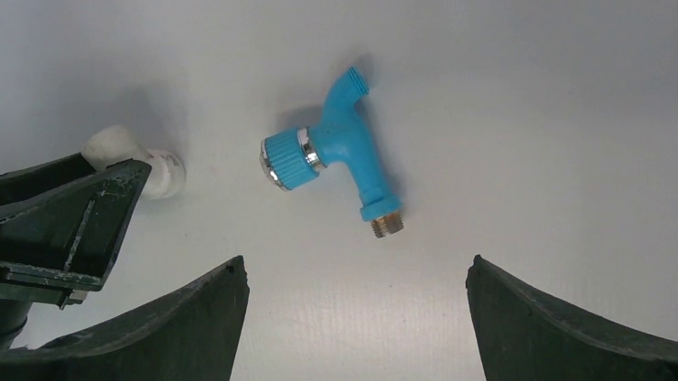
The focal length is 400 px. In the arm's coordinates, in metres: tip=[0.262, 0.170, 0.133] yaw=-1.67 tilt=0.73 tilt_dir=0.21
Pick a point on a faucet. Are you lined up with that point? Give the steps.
Faucet: pixel (344, 136)
Going straight down, the gripper lands at: (408, 207)
Gap right in the picture ≈ -0.039 m
Gap up in the picture ≈ 0.047 m
Picture right, in the arm's axes = (cos(yaw), sin(yaw)) = (cos(-1.67), sin(-1.67)) = (-0.099, -0.995)
Picture up, in the arm's axes = (-sin(yaw), cos(yaw)) = (0.995, -0.099)
Move = gap right × picture right + gap up × picture up = -0.039 × (-0.099, -0.995) + 0.047 × (0.995, -0.099) = (0.051, 0.034) m
New position = tip + move = (0.262, 0.170) + (0.051, 0.034) = (0.313, 0.204) m
Distance to move = √(0.051² + 0.034²) = 0.061 m
Lined up (within 0.02 m)? 0.061 ≥ 0.02, so no
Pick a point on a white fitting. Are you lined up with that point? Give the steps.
White fitting: pixel (163, 175)
Going straight down, the gripper lands at: (408, 207)
Gap right in the picture ≈ -0.178 m
Gap up in the picture ≈ 0.019 m
Picture right, in the arm's axes = (cos(yaw), sin(yaw)) = (cos(-1.67), sin(-1.67)) = (-0.099, -0.995)
Picture up, in the arm's axes = (-sin(yaw), cos(yaw)) = (0.995, -0.099)
Move = gap right × picture right + gap up × picture up = -0.178 × (-0.099, -0.995) + 0.019 × (0.995, -0.099) = (0.037, 0.175) m
New position = tip + move = (0.262, 0.170) + (0.037, 0.175) = (0.299, 0.345) m
Distance to move = √(0.037² + 0.175²) = 0.179 m
Lined up (within 0.02 m)? 0.179 ≥ 0.02, so no
